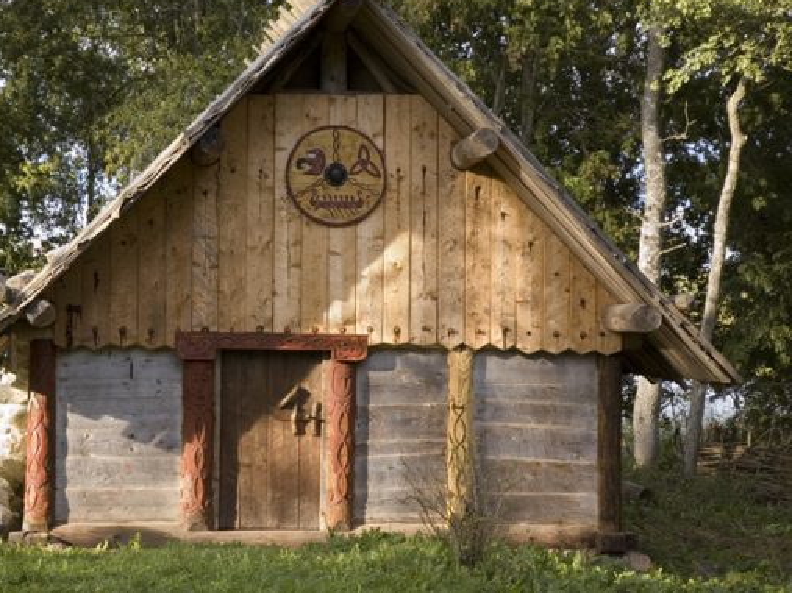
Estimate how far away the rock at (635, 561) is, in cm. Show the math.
Edge pixels: (622, 557), (653, 566)
Physical size ~ 29.8 cm
Size in pixels = sqrt((653 - 622)**2 + (566 - 557)**2) = 32 px
Focal length ~ 1300 px
Distance = focal length * physical size / size in pixels = 1300 * 29.8 / 32 = 1210.6 cm
